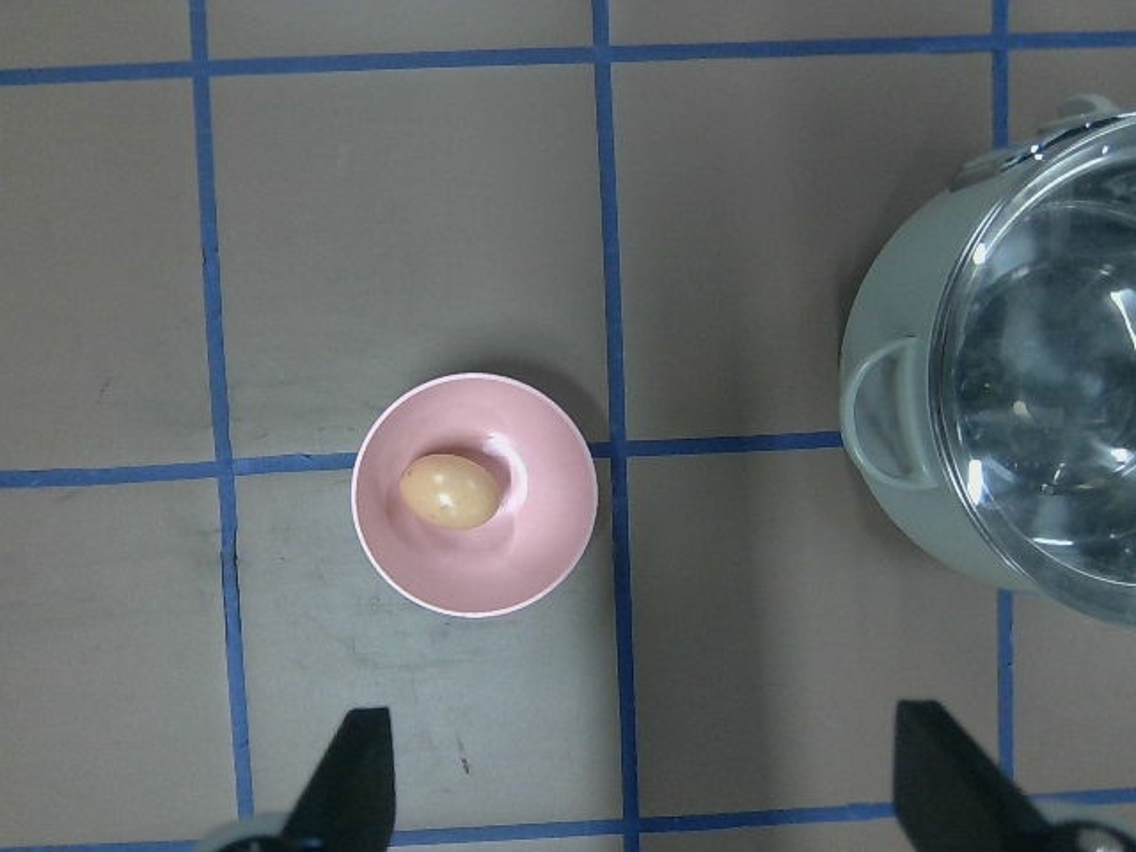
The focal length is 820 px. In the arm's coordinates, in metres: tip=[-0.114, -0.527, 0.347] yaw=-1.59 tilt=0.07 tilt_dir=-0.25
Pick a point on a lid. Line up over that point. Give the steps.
Lid: at (1035, 336)
Spot straight below the gripper: (587, 512)
Error right in the image ≈ 0.252 m
Error up in the image ≈ 0.096 m
Image right, in the arm's axes = (cos(yaw), sin(yaw)) = (cos(-1.59), sin(-1.59)) = (-0.019, -1.000)
Image up, in the arm's axes = (-sin(yaw), cos(yaw)) = (1.000, -0.019)
Move = error right × image right + error up × image up = 0.252 × (-0.019, -1.000) + 0.096 × (1.000, -0.019) = (0.091, -0.254) m
New position = tip + move = (-0.114, -0.527) + (0.091, -0.254) = (-0.023, -0.781) m
Length of the move = √(0.091² + (-0.254)²) = 0.270 m
Lined up already (within 0.02 m)? 0.270 ≥ 0.02, so no
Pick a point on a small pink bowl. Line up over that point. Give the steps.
Small pink bowl: at (480, 572)
Spot straight below the gripper: (587, 512)
Error right in the image ≈ -0.063 m
Error up in the image ≈ -0.040 m
Image right, in the arm's axes = (cos(yaw), sin(yaw)) = (cos(-1.59), sin(-1.59)) = (-0.019, -1.000)
Image up, in the arm's axes = (-sin(yaw), cos(yaw)) = (1.000, -0.019)
Move = error right × image right + error up × image up = -0.063 × (-0.019, -1.000) + (-0.040) × (1.000, -0.019) = (-0.039, 0.064) m
New position = tip + move = (-0.114, -0.527) + (-0.039, 0.064) = (-0.153, -0.463) m
Length of the move = √((-0.039)² + 0.064²) = 0.075 m
Lined up already (within 0.02 m)? 0.075 ≥ 0.02, so no
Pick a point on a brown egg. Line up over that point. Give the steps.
Brown egg: at (451, 492)
Spot straight below the gripper: (587, 512)
Error right in the image ≈ -0.077 m
Error up in the image ≈ 0.010 m
Image right, in the arm's axes = (cos(yaw), sin(yaw)) = (cos(-1.59), sin(-1.59)) = (-0.019, -1.000)
Image up, in the arm's axes = (-sin(yaw), cos(yaw)) = (1.000, -0.019)
Move = error right × image right + error up × image up = -0.077 × (-0.019, -1.000) + 0.010 × (1.000, -0.019) = (0.011, 0.077) m
New position = tip + move = (-0.114, -0.527) + (0.011, 0.077) = (-0.103, -0.450) m
Length of the move = √(0.011² + 0.077²) = 0.078 m
Lined up already (within 0.02 m)? 0.078 ≥ 0.02, so no
